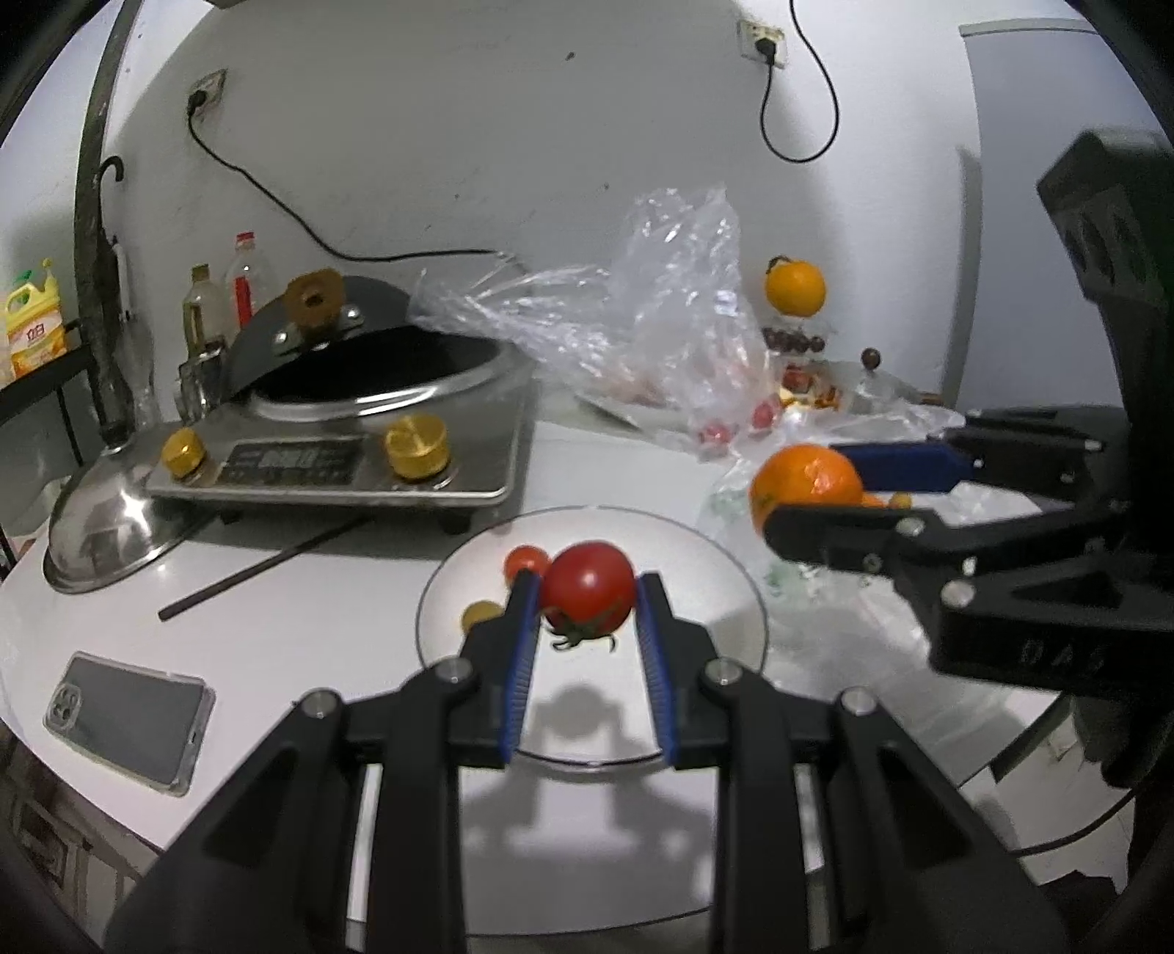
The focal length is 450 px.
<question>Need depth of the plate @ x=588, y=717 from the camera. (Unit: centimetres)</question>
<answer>Approximately 18.6 cm.</answer>
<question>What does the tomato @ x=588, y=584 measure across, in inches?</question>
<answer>Approximately 1.0 in.</answer>
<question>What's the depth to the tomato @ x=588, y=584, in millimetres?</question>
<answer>Approximately 110 mm.</answer>
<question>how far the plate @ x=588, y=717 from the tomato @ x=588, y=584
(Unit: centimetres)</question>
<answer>Approximately 11.4 cm.</answer>
